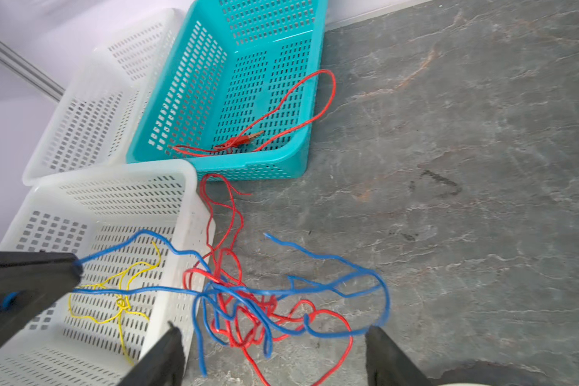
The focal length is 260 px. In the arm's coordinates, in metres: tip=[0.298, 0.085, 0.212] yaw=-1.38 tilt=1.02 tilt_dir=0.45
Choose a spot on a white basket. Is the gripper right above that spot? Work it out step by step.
White basket: at (62, 363)
Going straight down, the gripper lands at: (351, 342)
Offset right in the image ≈ -0.375 m
Offset up in the image ≈ -0.018 m
Image right, in the arm's axes = (cos(yaw), sin(yaw)) = (cos(-1.38), sin(-1.38)) = (0.190, -0.982)
Image up, in the arm's axes = (-sin(yaw), cos(yaw)) = (0.982, 0.190)
Move = offset right × image right + offset up × image up = -0.375 × (0.190, -0.982) + (-0.018) × (0.982, 0.190) = (-0.089, 0.365) m
Goal = tip + move = (0.298, 0.085) + (-0.089, 0.365) = (0.209, 0.450) m
Length of the move = √((-0.089)² + 0.365²) = 0.376 m
Lined up (within 0.02 m)? 0.376 ≥ 0.02, so no
